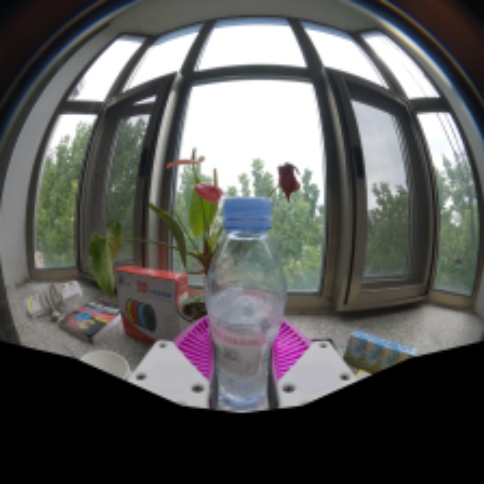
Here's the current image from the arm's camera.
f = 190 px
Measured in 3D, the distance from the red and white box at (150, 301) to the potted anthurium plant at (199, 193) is 289 mm.
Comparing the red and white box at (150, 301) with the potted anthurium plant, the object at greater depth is the red and white box.
